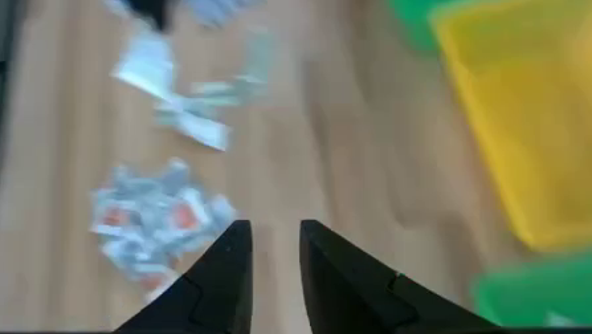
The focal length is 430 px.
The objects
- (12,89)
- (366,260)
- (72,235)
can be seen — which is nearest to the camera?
(366,260)

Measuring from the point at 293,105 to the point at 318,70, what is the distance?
1.41 inches

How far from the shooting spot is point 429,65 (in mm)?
337

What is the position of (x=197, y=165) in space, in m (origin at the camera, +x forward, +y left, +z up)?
(0.350, 0.081, 0.002)

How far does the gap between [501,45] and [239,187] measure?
0.683 feet

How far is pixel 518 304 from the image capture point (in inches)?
10.04

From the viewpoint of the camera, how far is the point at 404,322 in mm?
62

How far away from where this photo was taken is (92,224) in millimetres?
352

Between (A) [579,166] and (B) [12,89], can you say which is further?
(B) [12,89]

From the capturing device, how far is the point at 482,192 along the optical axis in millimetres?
293

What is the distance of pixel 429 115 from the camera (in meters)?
0.322

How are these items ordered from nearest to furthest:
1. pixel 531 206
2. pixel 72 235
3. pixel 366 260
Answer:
pixel 366 260
pixel 531 206
pixel 72 235

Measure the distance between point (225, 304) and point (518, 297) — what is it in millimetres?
225

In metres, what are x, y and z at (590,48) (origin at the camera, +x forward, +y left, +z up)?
(0.308, -0.193, 0.078)

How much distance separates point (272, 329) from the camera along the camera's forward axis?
289mm

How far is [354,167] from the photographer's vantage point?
0.319m

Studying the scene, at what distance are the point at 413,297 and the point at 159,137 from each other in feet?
1.094

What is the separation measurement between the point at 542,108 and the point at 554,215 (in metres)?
0.073

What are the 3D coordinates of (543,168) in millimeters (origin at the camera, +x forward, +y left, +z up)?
(289, -154, -1)

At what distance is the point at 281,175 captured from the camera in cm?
33.0

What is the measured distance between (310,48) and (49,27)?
31.5 cm

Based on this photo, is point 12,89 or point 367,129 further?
point 12,89

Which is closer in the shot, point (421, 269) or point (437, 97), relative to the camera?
point (421, 269)
